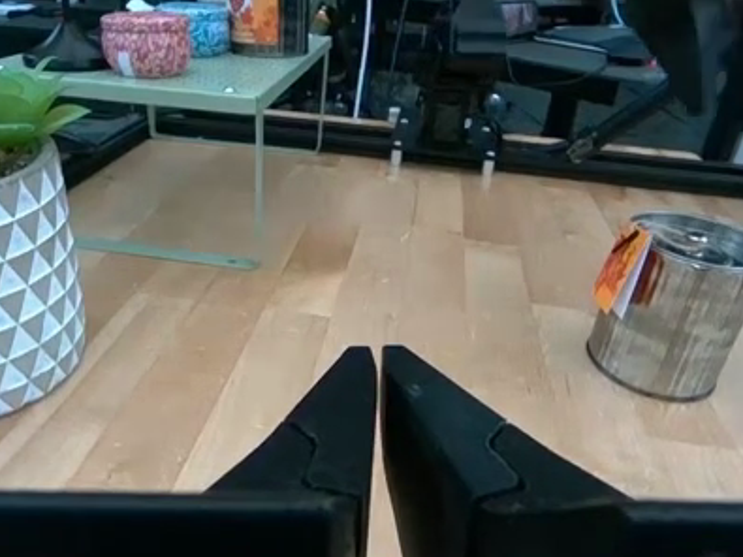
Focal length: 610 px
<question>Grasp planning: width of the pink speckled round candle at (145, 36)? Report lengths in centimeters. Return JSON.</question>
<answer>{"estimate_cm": 6.1}</answer>
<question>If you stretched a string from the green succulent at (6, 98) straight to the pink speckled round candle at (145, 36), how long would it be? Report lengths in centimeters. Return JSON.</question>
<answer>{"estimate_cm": 16.4}</answer>
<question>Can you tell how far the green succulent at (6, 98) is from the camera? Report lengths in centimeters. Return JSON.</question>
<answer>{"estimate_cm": 27.4}</answer>
